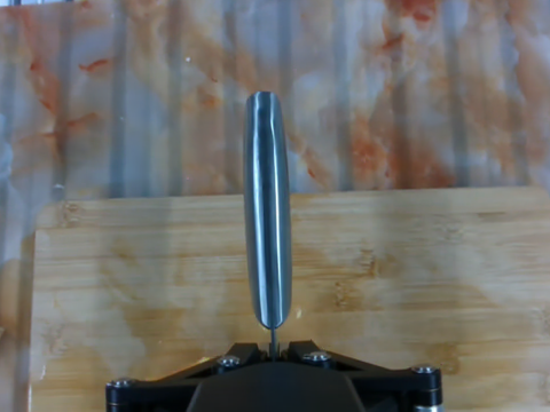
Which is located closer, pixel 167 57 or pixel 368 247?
pixel 368 247

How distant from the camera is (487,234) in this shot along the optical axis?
330mm

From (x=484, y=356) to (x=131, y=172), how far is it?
0.26m

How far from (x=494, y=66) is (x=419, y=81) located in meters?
0.05

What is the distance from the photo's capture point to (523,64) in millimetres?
368

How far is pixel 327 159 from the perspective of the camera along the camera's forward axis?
35.9 cm

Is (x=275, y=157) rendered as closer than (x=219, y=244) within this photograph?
Yes

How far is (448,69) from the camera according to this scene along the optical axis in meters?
0.37

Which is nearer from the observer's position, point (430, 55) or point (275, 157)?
point (275, 157)

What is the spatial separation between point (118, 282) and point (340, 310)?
0.14 metres

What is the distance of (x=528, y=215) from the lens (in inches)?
13.07

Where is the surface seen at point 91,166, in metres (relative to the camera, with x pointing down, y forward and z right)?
(-0.027, 0.360, -0.127)

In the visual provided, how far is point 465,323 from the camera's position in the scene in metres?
0.32

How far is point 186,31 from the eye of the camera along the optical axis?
37.8 cm

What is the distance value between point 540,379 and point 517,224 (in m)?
0.10

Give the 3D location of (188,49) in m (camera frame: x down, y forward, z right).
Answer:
(-0.112, 0.375, -0.062)

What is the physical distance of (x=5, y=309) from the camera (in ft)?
1.12

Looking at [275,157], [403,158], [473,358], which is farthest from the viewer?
[403,158]

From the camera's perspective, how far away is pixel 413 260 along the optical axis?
0.33m

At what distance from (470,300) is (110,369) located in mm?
227

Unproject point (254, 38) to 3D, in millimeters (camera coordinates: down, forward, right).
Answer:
(-121, 376, -14)

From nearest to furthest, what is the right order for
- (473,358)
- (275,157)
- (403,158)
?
(275,157) → (473,358) → (403,158)

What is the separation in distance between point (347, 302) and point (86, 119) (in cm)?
22.0
